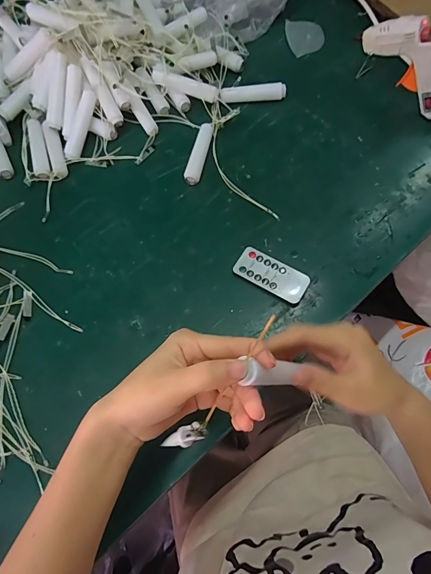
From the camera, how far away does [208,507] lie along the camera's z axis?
1.824 ft

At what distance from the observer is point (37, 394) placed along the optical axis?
373 mm

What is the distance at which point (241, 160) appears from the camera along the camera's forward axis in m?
0.47

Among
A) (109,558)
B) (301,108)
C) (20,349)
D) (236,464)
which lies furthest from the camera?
(109,558)

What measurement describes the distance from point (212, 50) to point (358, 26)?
0.773 feet

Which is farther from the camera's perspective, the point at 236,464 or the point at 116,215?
the point at 236,464

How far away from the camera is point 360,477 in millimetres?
468

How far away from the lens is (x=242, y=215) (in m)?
0.44

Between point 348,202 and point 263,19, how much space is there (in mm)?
341

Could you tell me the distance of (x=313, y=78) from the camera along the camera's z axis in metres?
0.53

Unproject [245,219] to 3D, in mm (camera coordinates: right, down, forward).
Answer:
(37, -82, 437)

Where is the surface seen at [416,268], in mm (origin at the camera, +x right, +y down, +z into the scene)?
(355, -32, 608)

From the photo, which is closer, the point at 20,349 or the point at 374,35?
the point at 20,349

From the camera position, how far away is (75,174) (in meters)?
0.49

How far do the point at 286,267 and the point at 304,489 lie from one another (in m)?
0.32

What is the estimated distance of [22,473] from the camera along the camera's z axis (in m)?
0.34

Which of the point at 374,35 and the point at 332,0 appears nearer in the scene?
the point at 374,35

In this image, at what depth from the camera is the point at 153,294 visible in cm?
40.8

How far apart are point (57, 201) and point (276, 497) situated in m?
0.50

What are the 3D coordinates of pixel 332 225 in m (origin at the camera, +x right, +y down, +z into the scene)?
(0.144, -0.074, 0.432)

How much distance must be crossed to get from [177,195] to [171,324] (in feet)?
0.57

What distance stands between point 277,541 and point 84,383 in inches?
10.82

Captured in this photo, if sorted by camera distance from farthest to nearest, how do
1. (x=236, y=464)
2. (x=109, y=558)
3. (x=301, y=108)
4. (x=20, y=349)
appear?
(x=109, y=558) → (x=236, y=464) → (x=301, y=108) → (x=20, y=349)
